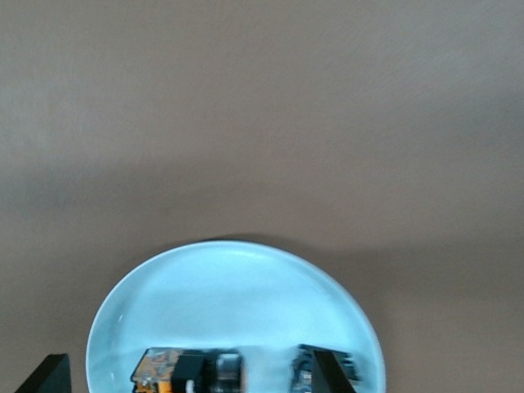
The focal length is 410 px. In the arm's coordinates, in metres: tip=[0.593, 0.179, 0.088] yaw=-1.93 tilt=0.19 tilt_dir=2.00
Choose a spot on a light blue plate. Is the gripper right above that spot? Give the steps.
Light blue plate: pixel (254, 299)
Going straight down, the gripper lands at: (222, 272)
Offset right in the image ≈ 0.019 m
Offset up in the image ≈ -0.017 m
Image right, in the arm's axes = (cos(yaw), sin(yaw)) = (cos(-1.93), sin(-1.93)) = (-0.352, -0.936)
Image up, in the arm's axes = (-sin(yaw), cos(yaw)) = (0.936, -0.352)
Move = offset right × image right + offset up × image up = 0.019 × (-0.352, -0.936) + (-0.017) × (0.936, -0.352) = (-0.023, -0.012) m
Target = tip + move = (0.593, 0.179) + (-0.023, -0.012) = (0.570, 0.167) m
Distance to move = √((-0.023)² + (-0.012)²) = 0.026 m
Lined up (within 0.02 m)? 0.026 ≥ 0.02, so no
